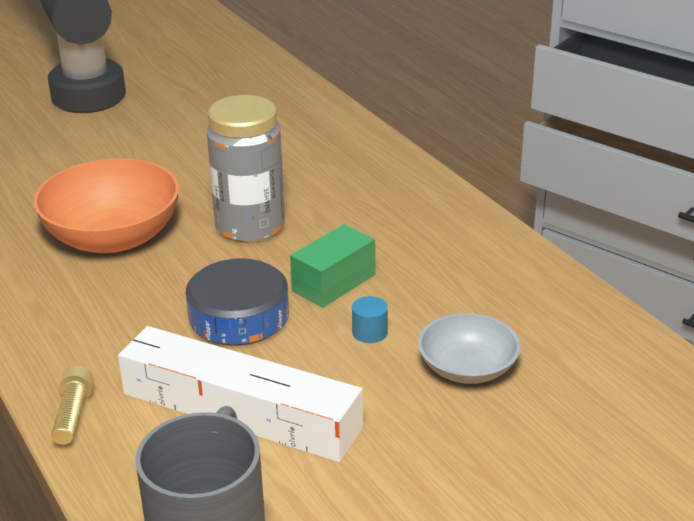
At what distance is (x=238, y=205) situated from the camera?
3.511 feet

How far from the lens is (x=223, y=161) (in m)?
1.050

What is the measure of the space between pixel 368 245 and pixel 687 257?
1335 millimetres

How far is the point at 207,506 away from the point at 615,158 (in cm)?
152.0

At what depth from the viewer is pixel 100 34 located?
1290 mm

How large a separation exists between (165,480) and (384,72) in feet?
8.893

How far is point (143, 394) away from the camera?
2.977 ft

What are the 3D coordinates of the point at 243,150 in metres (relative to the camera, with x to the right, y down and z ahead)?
(-0.091, -0.097, 1.038)

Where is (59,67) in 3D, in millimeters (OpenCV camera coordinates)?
(-328, -220, 1348)

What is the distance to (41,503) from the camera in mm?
1977

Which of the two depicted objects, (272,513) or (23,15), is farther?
(23,15)

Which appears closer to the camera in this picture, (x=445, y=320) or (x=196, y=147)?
(x=445, y=320)

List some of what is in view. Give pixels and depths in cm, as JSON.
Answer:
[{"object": "bowl", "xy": [107, 203], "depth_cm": 114.2}, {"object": "block", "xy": [332, 265], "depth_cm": 99.6}]

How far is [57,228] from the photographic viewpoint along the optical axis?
104.4cm

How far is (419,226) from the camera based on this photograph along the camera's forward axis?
3.664 ft

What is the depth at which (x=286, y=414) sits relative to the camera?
0.849 metres

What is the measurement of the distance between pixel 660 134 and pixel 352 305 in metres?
1.210

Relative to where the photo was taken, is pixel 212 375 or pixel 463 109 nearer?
pixel 212 375
